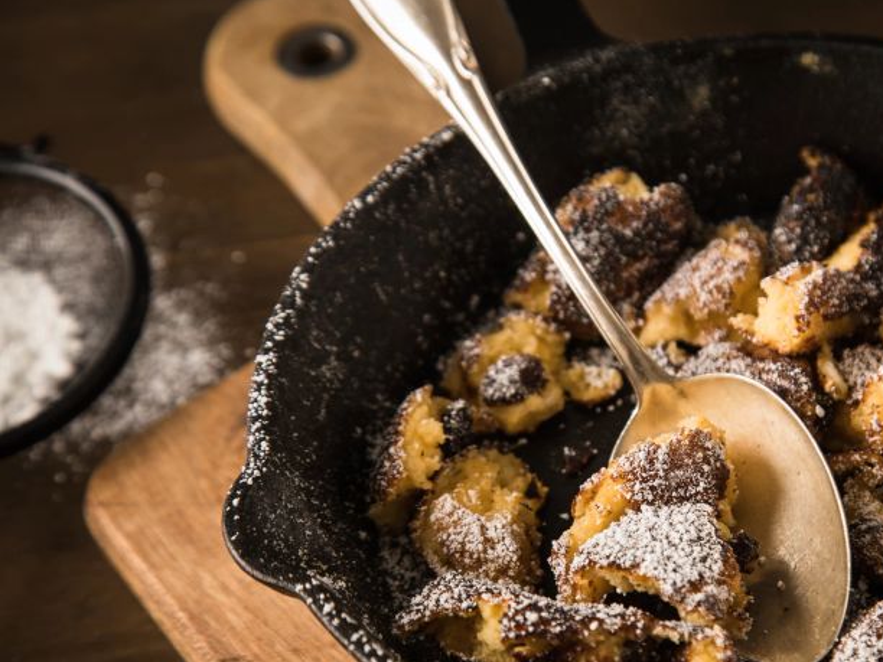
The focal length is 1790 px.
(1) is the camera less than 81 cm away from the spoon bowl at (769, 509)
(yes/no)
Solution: yes
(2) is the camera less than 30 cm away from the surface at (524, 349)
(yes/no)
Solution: no
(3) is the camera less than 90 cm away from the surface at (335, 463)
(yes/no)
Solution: yes
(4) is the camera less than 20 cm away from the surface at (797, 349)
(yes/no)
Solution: no
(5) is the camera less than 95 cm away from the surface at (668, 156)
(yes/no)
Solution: yes
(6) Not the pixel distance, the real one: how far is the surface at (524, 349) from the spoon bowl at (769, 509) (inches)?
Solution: 2.6 in
